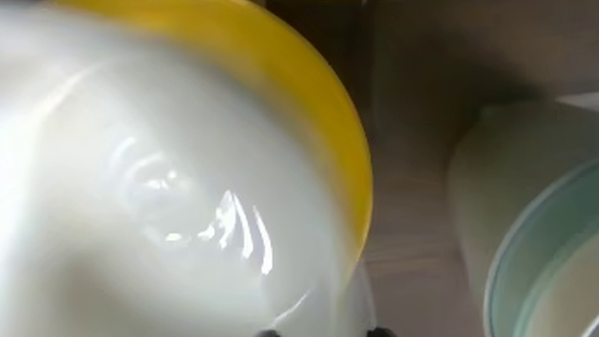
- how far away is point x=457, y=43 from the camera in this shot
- 8.0in
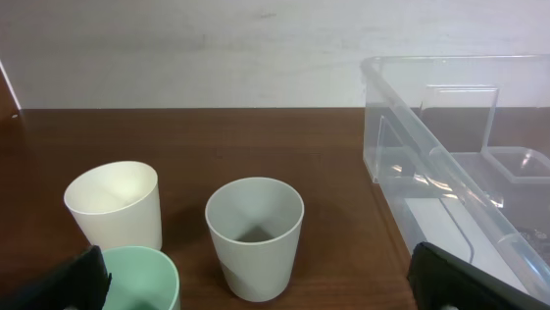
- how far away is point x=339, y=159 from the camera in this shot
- 18.3in
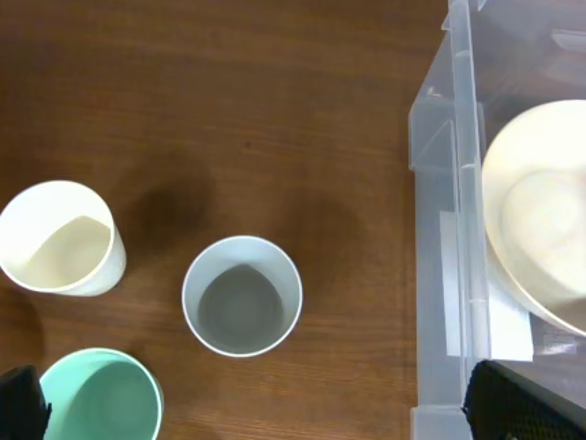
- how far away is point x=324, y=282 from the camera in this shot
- 14.8in
